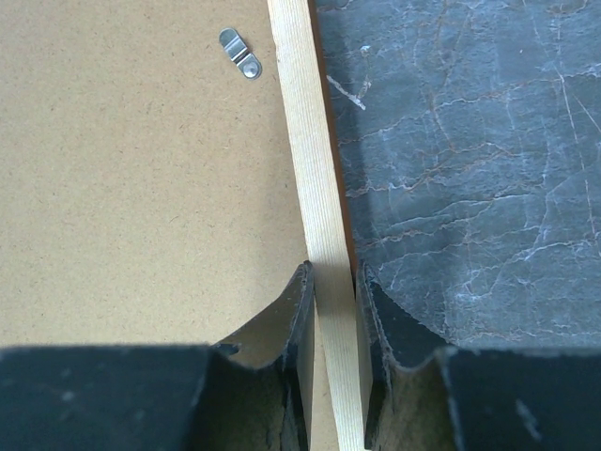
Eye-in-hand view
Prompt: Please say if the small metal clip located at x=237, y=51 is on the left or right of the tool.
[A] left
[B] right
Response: [A]

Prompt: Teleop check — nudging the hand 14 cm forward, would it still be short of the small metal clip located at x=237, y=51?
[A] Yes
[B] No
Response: [B]

